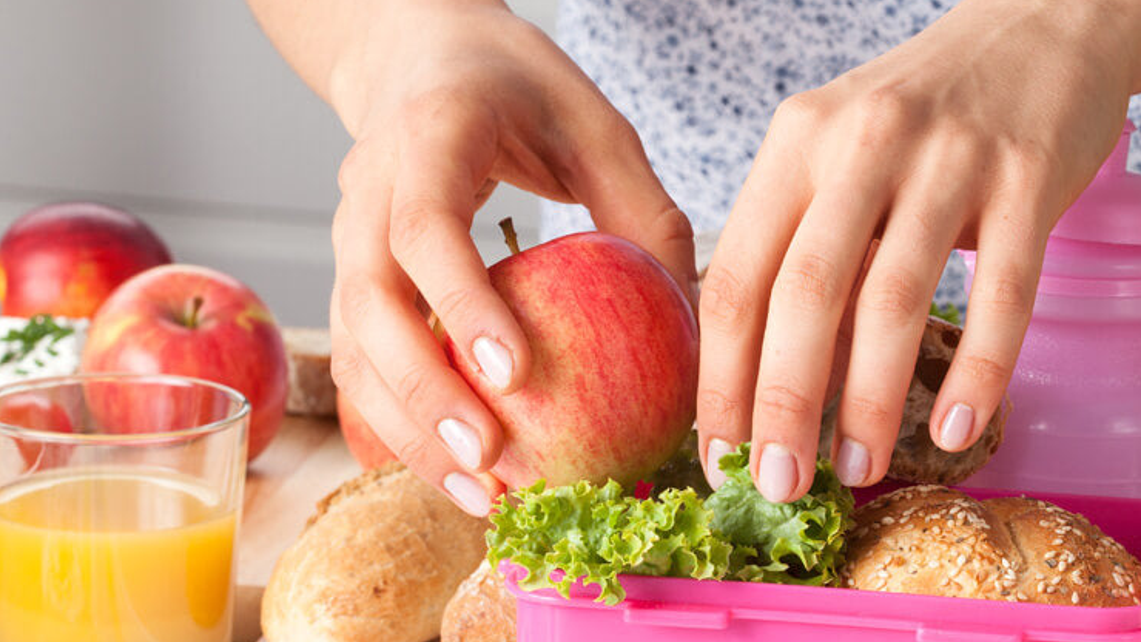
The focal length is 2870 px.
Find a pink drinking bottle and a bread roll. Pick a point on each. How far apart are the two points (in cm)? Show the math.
Pink drinking bottle: pixel (1115, 349), depth ~ 83.2 cm
Bread roll: pixel (989, 551), depth ~ 74.0 cm
Gap across the image ~ 6.8 cm
Depth gap = 83.2 - 74.0 = 9.2 cm
Distance = sqrt(gap across the image**2 + depth gap**2) = sqrt(6.8**2 + 9.2**2) = 11.4 cm
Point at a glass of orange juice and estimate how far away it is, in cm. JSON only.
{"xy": [110, 545], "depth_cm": 86.8}
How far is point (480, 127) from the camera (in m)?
0.826
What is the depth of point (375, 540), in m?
0.889
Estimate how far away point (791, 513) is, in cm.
74.0
